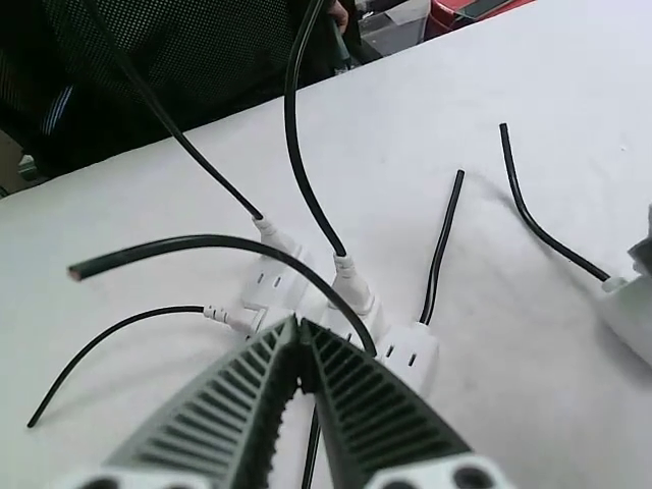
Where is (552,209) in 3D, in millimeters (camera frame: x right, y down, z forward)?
(127, -16, 249)

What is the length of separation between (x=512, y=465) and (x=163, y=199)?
0.820ft

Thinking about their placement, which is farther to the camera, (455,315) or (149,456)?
(455,315)

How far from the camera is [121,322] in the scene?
25.5cm

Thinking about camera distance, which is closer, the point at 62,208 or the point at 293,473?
the point at 293,473

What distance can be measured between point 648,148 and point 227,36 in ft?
1.183

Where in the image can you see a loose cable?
[532,225]

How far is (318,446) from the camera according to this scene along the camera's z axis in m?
0.204

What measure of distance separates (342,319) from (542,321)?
92mm

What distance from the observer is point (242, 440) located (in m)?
0.087

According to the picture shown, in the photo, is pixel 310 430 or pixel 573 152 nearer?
pixel 310 430

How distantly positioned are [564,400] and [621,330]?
1.72 inches

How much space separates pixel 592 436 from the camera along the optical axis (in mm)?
185

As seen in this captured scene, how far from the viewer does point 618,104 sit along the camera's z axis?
0.283 metres

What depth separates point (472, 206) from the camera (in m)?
0.261

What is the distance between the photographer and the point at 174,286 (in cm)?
26.9

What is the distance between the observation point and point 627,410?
189 millimetres

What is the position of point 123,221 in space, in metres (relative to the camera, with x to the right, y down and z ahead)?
(-0.127, -0.012, 0.306)
